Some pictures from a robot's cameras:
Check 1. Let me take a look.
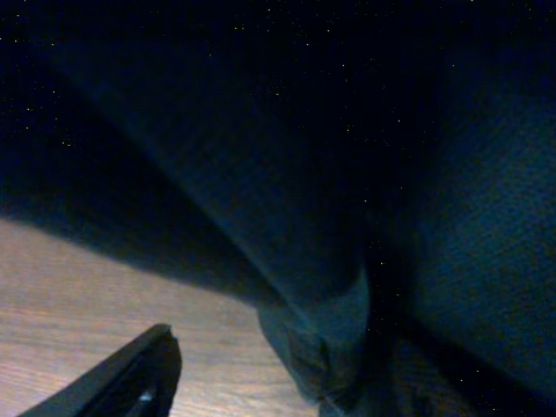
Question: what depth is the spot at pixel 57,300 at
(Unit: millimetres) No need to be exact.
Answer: Roughly 261 millimetres.

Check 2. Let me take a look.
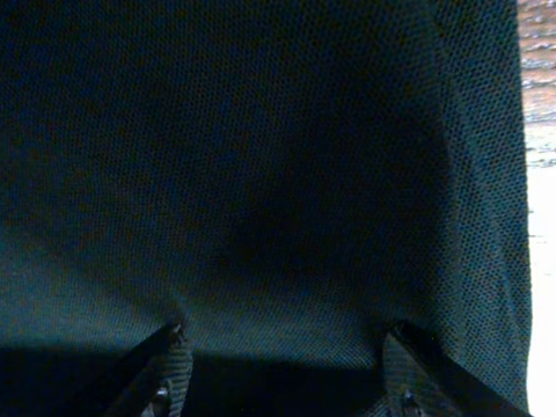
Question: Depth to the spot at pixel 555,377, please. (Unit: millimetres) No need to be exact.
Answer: Roughly 91 millimetres.

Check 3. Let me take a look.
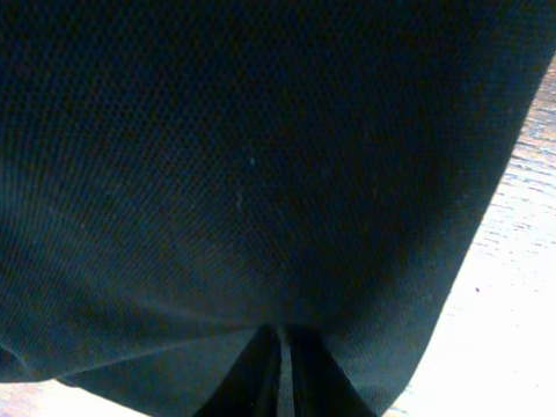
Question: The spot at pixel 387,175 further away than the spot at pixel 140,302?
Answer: No.

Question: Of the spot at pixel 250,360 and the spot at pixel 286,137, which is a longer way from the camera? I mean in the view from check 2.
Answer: The spot at pixel 250,360.

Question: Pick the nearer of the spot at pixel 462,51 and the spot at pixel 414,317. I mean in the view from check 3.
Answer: The spot at pixel 462,51.

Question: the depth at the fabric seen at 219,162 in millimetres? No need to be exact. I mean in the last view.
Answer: Roughly 75 millimetres.

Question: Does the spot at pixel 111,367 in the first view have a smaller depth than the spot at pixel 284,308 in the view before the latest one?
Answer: Yes.

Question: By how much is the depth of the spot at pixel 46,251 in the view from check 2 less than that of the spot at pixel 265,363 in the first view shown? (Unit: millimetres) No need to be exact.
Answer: 101 millimetres.

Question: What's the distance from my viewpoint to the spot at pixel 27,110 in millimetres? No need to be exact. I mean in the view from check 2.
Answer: Roughly 89 millimetres.

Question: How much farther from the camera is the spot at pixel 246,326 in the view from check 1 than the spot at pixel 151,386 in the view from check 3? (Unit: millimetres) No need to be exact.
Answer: 87 millimetres.

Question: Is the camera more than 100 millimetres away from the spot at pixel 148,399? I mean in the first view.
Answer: No.

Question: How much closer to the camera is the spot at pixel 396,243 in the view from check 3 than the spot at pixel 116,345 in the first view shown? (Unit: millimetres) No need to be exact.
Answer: 153 millimetres.

